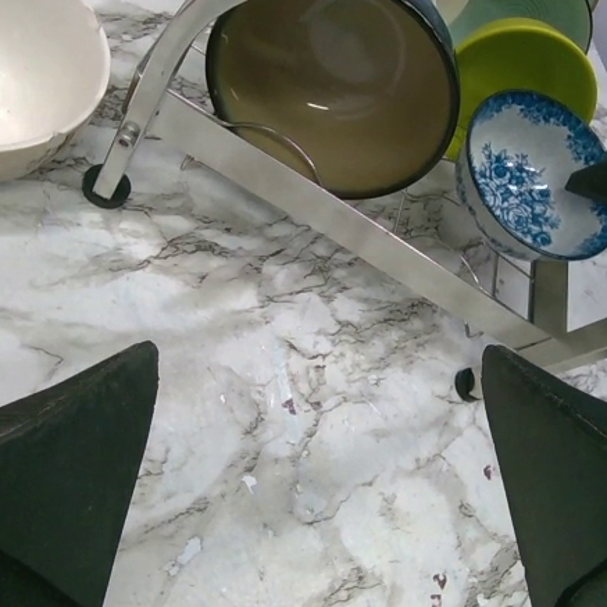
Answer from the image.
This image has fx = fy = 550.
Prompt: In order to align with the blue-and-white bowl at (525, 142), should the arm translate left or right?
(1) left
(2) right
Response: 2

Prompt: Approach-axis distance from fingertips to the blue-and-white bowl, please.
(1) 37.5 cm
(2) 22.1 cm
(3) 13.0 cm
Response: 2

